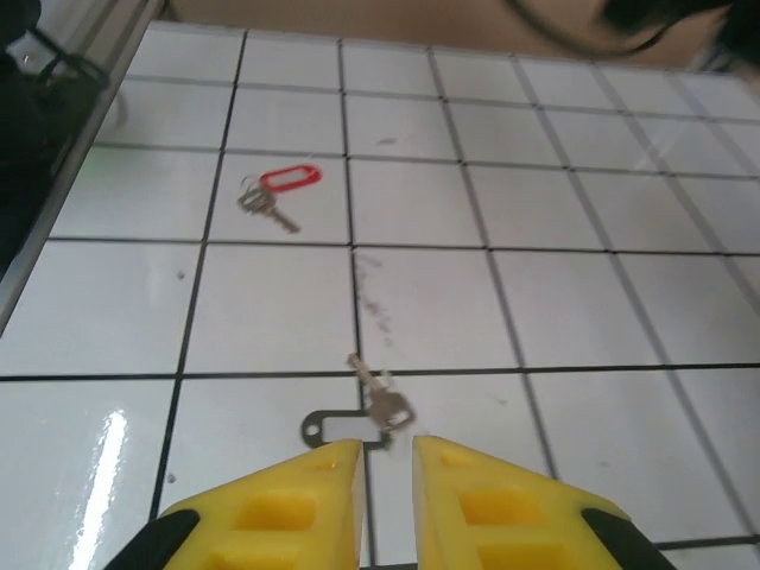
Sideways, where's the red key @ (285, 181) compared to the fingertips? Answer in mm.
76 left
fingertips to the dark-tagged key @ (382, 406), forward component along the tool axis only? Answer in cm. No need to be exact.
14
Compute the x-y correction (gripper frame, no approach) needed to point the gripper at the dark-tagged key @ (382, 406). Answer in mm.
1 left / 101 down
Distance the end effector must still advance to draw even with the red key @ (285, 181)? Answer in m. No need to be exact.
0.29
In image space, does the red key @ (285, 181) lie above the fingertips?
Yep
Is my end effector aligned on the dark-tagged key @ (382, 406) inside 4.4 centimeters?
Nope
